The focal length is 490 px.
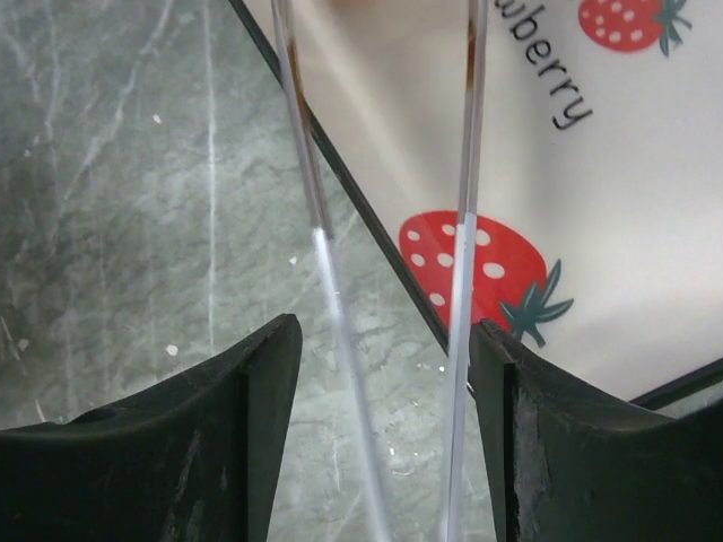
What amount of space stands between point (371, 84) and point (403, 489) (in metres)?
0.21

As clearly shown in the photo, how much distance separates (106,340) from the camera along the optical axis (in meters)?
0.31

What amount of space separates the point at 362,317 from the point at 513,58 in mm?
143

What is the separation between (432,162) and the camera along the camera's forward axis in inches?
9.00

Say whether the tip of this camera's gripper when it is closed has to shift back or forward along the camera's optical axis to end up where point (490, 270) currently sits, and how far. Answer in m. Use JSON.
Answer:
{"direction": "forward", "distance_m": 0.080}

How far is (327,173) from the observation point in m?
0.25

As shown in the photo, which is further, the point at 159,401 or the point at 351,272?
the point at 351,272

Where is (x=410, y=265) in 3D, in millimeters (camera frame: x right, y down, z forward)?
(24, -2, 232)

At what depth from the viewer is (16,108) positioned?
0.995 ft

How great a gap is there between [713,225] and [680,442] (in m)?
0.20

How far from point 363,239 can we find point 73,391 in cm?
22.0

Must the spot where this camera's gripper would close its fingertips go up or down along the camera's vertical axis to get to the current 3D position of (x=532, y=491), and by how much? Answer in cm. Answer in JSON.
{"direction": "down", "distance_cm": 1.8}

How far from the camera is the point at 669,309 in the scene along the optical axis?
0.681ft

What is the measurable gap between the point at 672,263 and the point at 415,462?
0.531 ft

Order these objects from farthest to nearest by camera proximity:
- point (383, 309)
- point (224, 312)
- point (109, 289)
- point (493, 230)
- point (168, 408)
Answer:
point (109, 289)
point (224, 312)
point (383, 309)
point (493, 230)
point (168, 408)

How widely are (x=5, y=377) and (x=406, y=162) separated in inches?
12.05

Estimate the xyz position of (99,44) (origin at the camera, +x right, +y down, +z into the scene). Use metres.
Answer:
(-0.142, -0.124, 0.278)

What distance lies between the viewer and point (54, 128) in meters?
0.30

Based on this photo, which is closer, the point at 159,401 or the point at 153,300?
the point at 159,401

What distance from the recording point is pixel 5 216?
320 millimetres

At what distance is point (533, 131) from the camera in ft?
0.70

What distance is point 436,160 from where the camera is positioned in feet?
0.75

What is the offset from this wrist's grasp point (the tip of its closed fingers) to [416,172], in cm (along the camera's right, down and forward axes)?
(1.9, -6.5, 8.3)

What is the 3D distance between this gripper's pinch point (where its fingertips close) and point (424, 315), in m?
0.09

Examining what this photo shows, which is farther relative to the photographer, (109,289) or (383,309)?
(109,289)

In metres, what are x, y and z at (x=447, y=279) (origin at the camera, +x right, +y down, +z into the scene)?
(0.042, 0.004, 0.233)

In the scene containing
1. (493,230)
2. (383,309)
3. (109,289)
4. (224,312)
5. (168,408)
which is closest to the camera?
(168,408)
